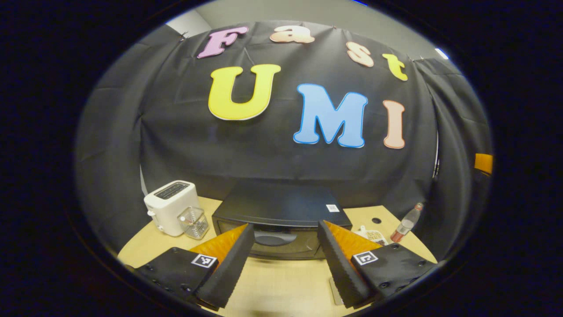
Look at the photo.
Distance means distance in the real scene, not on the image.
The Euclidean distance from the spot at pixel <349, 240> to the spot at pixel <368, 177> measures 66.5 cm.
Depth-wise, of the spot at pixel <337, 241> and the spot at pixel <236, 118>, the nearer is the spot at pixel <337, 241>.
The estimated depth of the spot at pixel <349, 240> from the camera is 9.2 cm.
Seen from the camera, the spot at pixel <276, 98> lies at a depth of 55.6 cm.
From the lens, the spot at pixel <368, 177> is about 62.7 cm away.
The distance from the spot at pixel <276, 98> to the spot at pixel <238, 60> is 33.8 cm.
